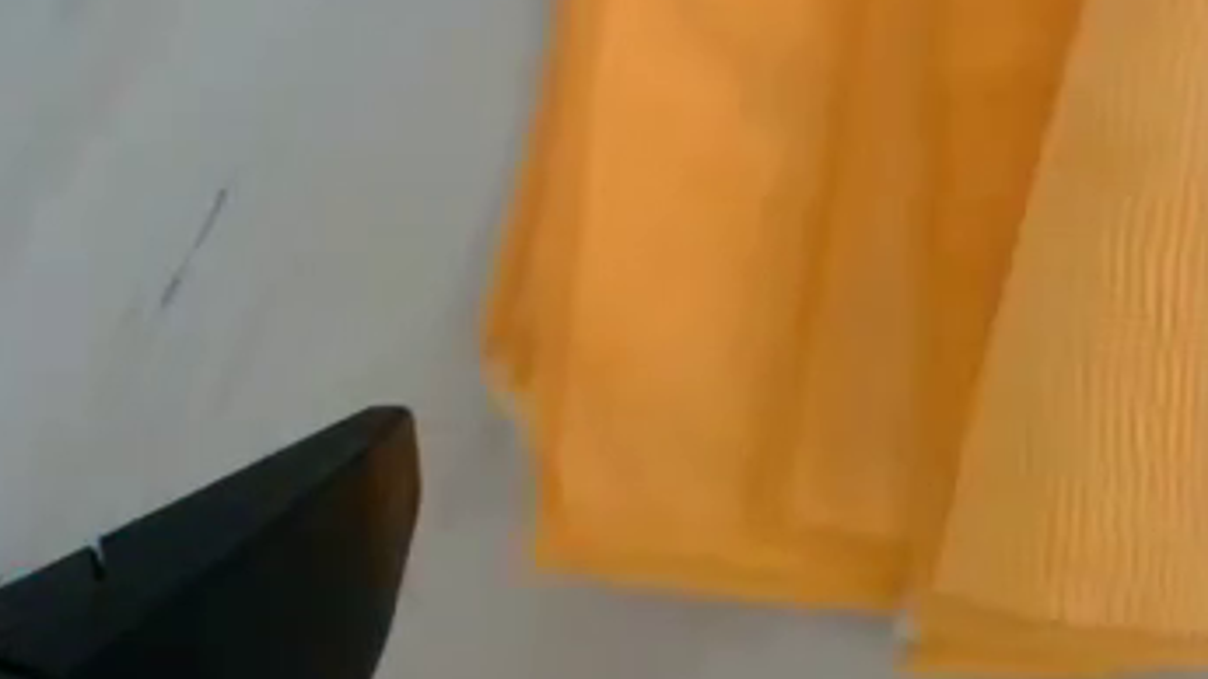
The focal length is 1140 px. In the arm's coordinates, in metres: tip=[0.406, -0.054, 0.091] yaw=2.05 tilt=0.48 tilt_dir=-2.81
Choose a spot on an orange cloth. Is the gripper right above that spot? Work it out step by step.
Orange cloth: pixel (880, 316)
Spot straight below the gripper: (731, 451)
Offset right in the picture ≈ 0.027 m
Offset up in the picture ≈ 0.024 m
Picture right, in the arm's axes = (cos(yaw), sin(yaw)) = (cos(2.05), sin(2.05)) = (-0.461, 0.887)
Picture up, in the arm's axes = (-sin(yaw), cos(yaw)) = (-0.887, -0.461)
Move = offset right × picture right + offset up × picture up = 0.027 × (-0.461, 0.887) + 0.024 × (-0.887, -0.461) = (-0.034, 0.013) m
Goal = tip + move = (0.406, -0.054) + (-0.034, 0.013) = (0.372, -0.041) m
Distance to move = √((-0.034)² + 0.013²) = 0.036 m
Lined up (within 0.02 m)? 0.036 ≥ 0.02, so no
